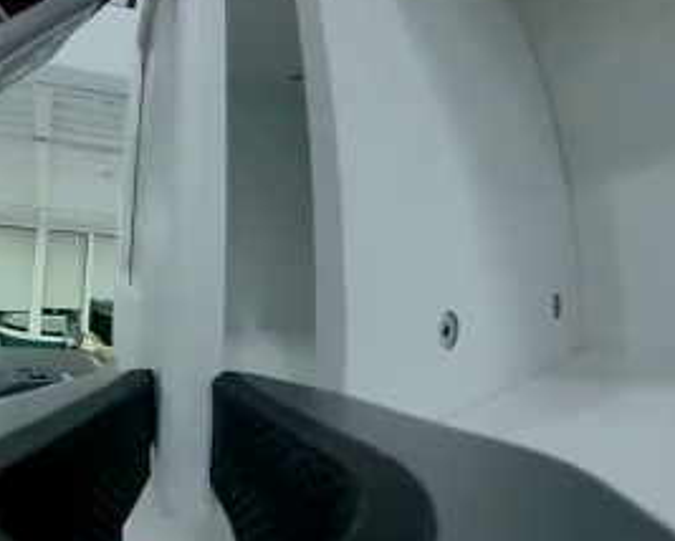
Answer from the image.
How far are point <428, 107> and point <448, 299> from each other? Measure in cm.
7.9 cm
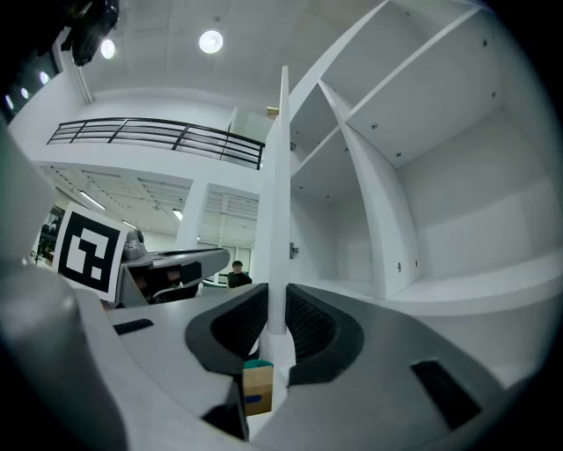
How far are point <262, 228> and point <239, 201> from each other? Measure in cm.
123.1 cm
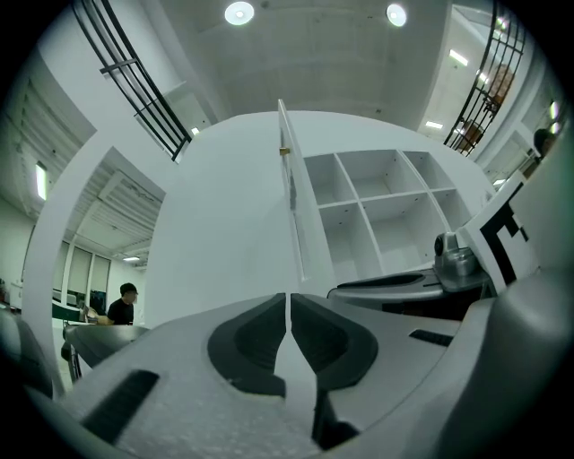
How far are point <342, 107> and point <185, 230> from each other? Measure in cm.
490.4 cm
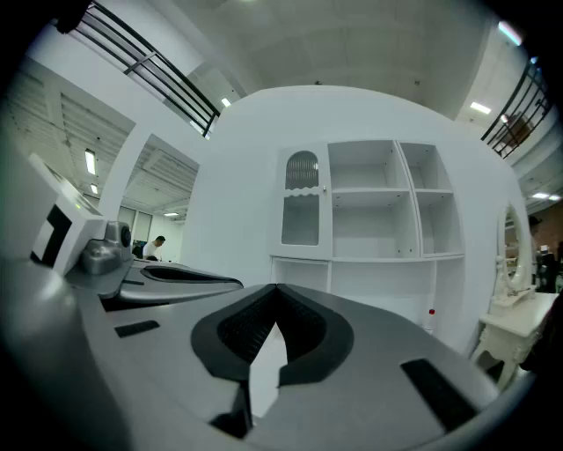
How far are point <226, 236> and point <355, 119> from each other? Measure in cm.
152.9 cm
